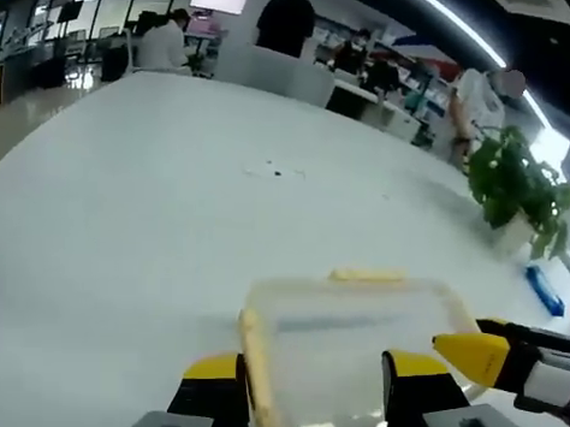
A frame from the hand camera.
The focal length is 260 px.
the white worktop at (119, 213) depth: 229 millimetres
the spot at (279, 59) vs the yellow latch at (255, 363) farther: The spot at (279, 59)
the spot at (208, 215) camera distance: 269 millimetres
